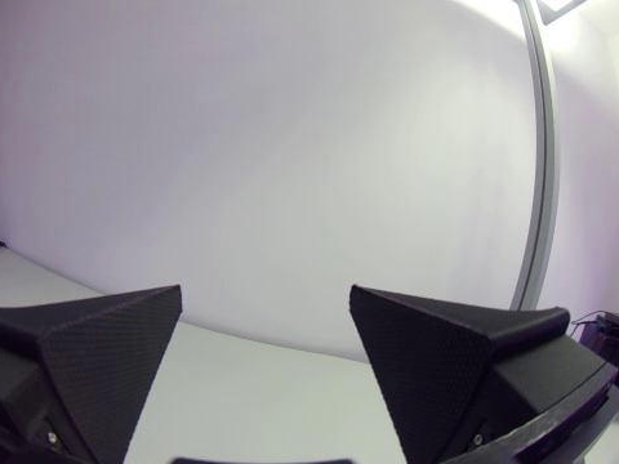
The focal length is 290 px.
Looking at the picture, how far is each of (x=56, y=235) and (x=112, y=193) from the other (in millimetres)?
264

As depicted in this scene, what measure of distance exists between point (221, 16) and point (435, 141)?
0.681m

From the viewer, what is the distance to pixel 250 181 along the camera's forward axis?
687 mm

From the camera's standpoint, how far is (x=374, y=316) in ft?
0.319

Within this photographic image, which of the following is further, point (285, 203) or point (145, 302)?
point (285, 203)

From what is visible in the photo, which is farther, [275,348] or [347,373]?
[275,348]

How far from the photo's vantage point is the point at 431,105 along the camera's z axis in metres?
0.704

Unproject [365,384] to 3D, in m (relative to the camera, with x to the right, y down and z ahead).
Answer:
(0.138, 0.349, 0.602)

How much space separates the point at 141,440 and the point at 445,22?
1.219m

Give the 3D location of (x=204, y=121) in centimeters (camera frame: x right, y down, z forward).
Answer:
(-25.7, -27.5, 66.1)

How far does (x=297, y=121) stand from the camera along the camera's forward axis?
682 millimetres

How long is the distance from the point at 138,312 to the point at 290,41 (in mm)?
780

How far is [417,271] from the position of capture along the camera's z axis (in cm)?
74.6

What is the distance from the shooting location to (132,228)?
0.670m

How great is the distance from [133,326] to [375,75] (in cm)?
78.7

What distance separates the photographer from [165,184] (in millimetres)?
668

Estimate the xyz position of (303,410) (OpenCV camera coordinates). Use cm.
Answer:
(0.0, 32.5, 46.4)

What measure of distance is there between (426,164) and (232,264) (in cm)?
56.2

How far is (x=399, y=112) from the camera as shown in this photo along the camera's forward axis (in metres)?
0.699

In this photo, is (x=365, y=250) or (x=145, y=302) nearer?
(x=145, y=302)

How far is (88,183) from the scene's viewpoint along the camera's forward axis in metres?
0.641
